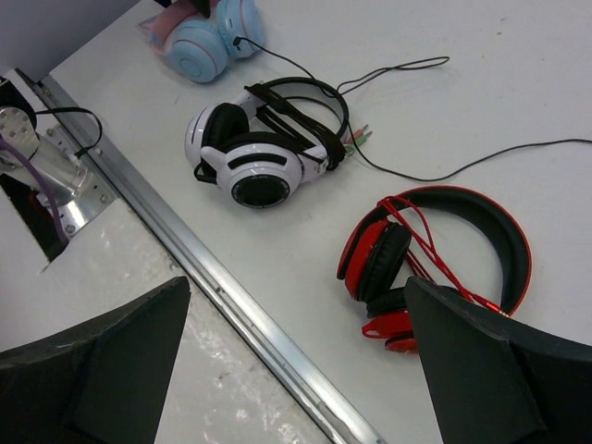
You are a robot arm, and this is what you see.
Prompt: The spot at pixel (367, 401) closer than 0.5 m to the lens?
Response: Yes

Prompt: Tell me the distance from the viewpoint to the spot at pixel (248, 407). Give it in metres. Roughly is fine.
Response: 0.37

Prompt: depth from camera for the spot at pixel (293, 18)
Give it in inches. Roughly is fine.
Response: 23

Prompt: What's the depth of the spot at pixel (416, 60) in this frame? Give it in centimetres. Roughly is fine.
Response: 50

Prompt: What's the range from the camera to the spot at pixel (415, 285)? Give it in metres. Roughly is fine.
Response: 0.14

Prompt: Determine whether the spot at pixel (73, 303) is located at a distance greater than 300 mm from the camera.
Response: Yes

